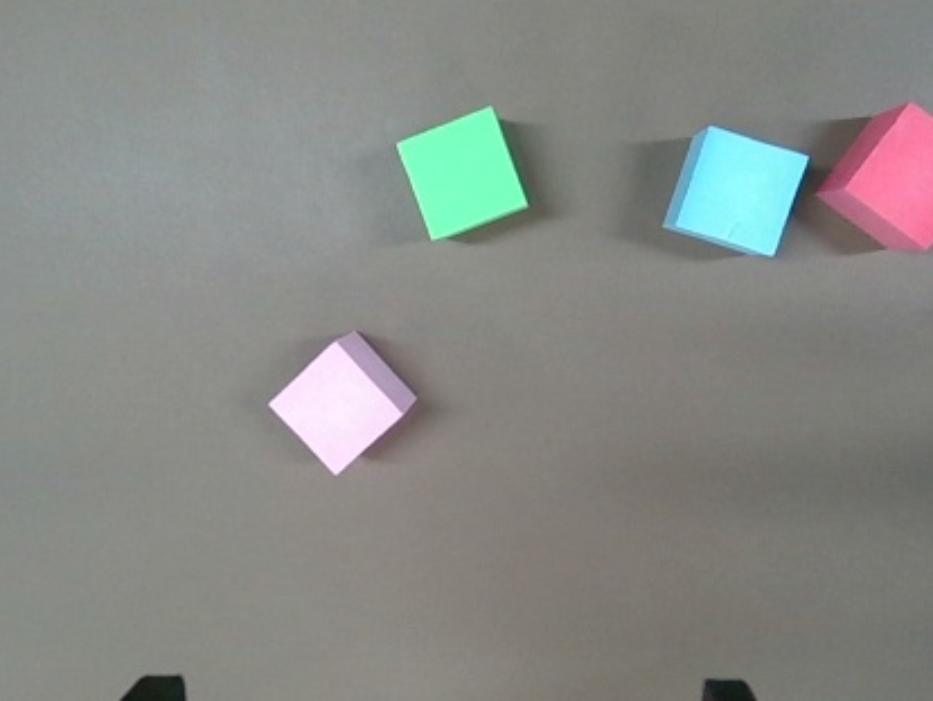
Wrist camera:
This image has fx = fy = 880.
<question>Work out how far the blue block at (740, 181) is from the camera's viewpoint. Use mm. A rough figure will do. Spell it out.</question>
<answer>five hundred three millimetres</answer>
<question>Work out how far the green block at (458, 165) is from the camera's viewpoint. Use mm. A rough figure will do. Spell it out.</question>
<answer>five hundred eight millimetres</answer>
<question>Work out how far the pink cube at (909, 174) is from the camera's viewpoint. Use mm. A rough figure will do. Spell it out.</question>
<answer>four hundred ninety-seven millimetres</answer>
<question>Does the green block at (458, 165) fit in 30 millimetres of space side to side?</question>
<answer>no</answer>
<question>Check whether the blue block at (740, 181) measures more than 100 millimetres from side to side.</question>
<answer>no</answer>
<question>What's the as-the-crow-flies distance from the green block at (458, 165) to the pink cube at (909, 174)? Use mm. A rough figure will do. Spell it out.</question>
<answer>two hundred fifty-nine millimetres</answer>
